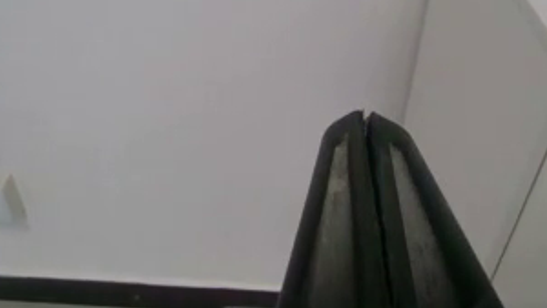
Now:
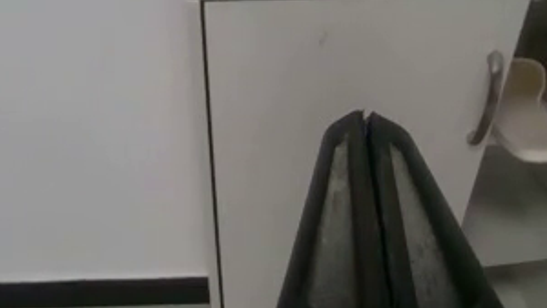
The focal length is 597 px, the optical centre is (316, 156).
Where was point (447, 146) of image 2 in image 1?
out of view
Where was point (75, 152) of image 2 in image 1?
[250, 165]
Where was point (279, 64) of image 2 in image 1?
out of view
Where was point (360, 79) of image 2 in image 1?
out of view
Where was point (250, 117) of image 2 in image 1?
out of view
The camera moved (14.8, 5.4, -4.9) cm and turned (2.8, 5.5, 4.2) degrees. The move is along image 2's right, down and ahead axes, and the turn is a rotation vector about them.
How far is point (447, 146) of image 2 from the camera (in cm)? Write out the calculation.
In image 1: out of view, so can't triangulate
Depth ≈ 43.2 cm
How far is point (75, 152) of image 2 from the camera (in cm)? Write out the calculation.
In image 1: (250, 165)
Lens distortion: small
Corrected for the turn = (250, 165) rotated by (-2.8, -5.5, -4.2) degrees = (193, 202)
Disparity in x = 193 − 75 = 118 px
Pixels from centre = 193 − 316 = -123 px
Depth = (focal length × move right − pixels from centre × move ahead) / disparity = (597 × 14.8 − (-123) × (-4.9)) / 118 = (8835.6 − 602.7) / 118 = 8232.9 / 118 = 69.8 cm
